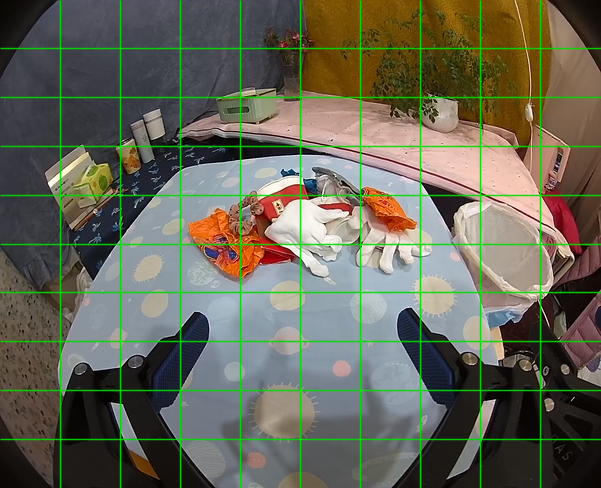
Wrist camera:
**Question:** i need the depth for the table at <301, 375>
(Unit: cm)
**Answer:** That's 21.6 centimeters.

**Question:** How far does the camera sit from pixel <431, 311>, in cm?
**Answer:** About 25.4 centimeters from the camera.

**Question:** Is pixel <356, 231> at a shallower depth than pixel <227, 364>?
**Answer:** No

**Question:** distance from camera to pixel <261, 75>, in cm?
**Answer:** About 102.3 centimeters.

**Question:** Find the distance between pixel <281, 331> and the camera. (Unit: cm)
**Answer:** 25.5 centimeters.

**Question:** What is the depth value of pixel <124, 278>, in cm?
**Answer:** 32.3 centimeters.

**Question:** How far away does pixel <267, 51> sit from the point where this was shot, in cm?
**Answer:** Maybe 91.9 centimeters.

